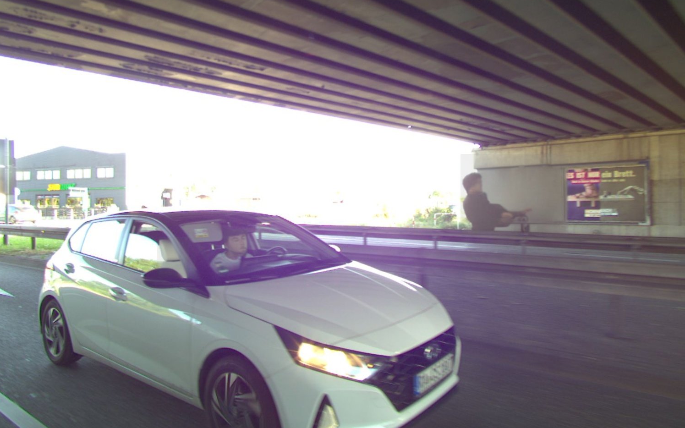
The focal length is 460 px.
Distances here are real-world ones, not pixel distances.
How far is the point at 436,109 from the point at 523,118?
580 centimetres

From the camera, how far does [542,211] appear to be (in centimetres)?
2412

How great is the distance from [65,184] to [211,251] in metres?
56.8

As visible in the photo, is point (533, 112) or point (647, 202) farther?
point (647, 202)

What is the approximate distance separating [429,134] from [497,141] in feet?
15.3

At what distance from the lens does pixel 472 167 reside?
26326 mm

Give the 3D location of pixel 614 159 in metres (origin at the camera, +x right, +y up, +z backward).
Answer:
(12.55, 2.47, -22.33)

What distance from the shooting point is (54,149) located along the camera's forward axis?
5176 centimetres

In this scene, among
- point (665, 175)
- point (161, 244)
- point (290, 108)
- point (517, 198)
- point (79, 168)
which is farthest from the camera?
point (79, 168)

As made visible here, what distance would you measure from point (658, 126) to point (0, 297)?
2554 cm

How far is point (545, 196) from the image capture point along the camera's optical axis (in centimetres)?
2403

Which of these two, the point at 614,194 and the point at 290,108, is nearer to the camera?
the point at 290,108

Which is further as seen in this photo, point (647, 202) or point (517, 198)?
point (517, 198)

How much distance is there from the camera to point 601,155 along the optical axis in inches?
892

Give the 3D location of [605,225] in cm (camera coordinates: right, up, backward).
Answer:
(1225, -49, -2253)

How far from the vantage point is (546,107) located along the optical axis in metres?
17.4

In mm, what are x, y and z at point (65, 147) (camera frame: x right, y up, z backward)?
(-32946, 7605, -51582)

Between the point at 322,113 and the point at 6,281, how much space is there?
1194 cm

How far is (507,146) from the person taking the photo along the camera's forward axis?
996 inches

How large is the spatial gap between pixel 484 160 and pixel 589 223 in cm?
593

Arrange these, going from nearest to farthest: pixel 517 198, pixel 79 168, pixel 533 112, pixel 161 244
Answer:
pixel 161 244, pixel 533 112, pixel 517 198, pixel 79 168

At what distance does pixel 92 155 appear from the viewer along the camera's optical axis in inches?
1998

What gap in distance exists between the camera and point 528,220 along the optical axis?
24491mm
